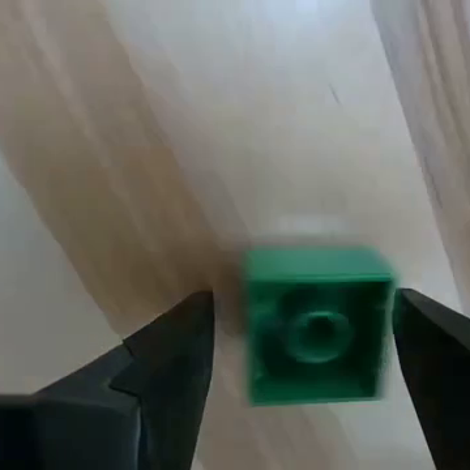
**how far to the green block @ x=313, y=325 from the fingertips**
roughly 0.6 centimeters

